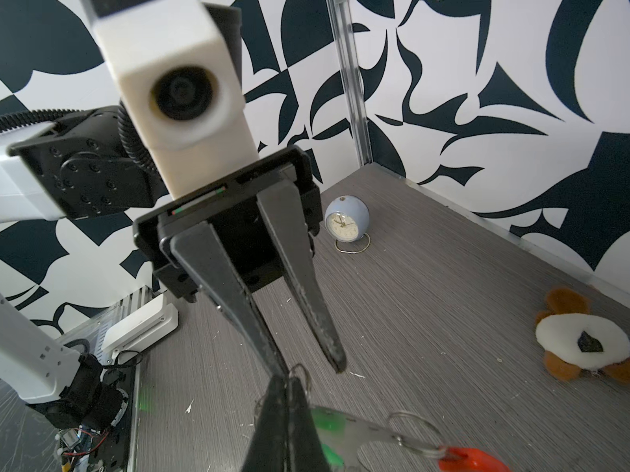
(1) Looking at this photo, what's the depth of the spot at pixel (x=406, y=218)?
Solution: 58.7 centimeters
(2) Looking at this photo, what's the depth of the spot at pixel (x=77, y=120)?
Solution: 18.0 centimeters
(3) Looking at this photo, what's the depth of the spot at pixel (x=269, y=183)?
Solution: 13.4 centimeters
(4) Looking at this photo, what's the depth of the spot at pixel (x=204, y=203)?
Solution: 12.8 centimeters
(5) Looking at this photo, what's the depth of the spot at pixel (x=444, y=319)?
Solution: 42.3 centimeters
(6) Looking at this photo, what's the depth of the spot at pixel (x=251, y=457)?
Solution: 5.9 centimeters
